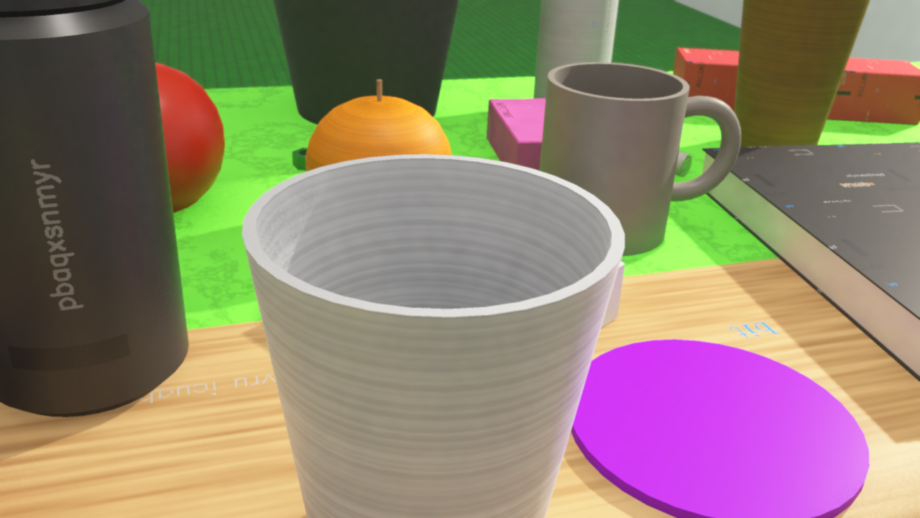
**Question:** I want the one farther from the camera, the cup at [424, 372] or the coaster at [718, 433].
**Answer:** the coaster

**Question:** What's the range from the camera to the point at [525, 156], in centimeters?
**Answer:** about 49.6 cm

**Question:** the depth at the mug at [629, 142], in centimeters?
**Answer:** about 40.0 cm

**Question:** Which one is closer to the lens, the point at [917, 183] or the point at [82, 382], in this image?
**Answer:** the point at [82, 382]

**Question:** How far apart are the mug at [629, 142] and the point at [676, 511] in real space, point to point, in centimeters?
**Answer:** about 18.9 cm

